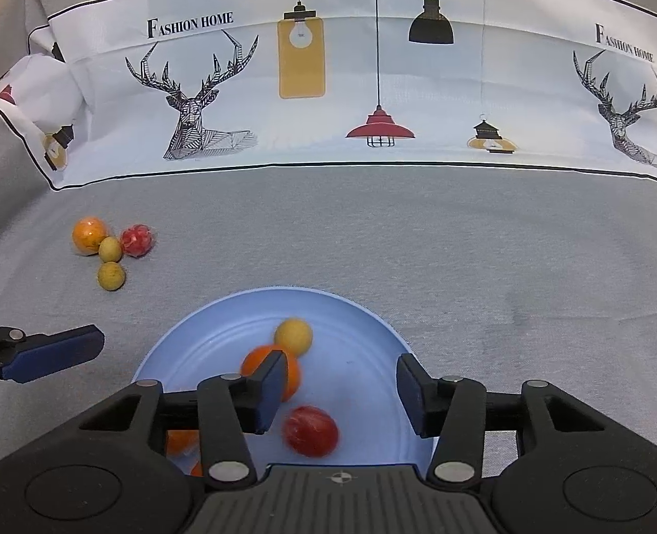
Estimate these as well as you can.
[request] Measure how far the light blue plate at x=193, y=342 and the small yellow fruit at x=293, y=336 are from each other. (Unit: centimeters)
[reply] Looks like 7.7 centimeters.
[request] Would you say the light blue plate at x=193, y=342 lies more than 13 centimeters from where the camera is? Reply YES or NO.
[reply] YES.
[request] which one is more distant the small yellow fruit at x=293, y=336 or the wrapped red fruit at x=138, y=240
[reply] Looks like the wrapped red fruit.
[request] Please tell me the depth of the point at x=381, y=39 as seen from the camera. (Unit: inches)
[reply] 16.6 inches from the camera.
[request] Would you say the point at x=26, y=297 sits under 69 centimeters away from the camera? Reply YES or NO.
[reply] YES.
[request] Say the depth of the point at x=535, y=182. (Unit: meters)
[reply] 0.371 meters, roughly.
